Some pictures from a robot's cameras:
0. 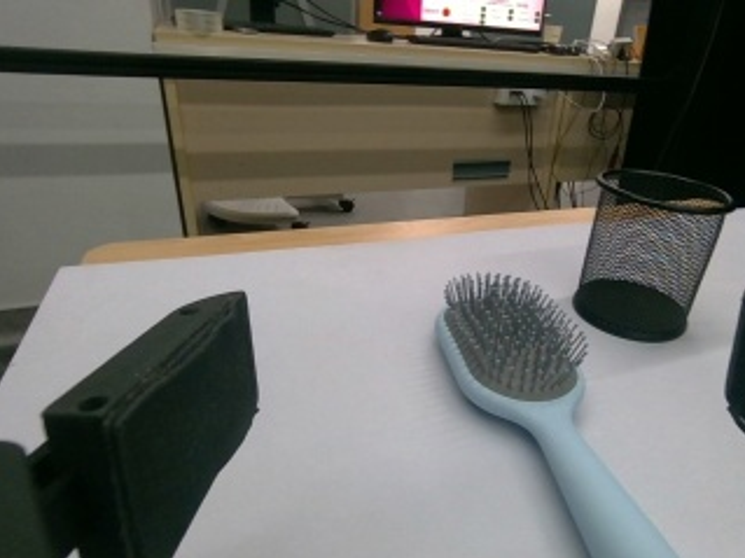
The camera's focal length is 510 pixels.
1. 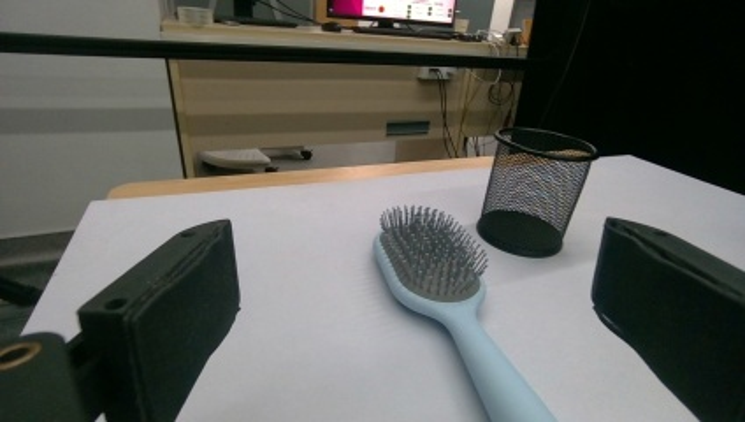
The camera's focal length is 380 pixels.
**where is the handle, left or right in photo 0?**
right

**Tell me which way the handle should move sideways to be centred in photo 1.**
left

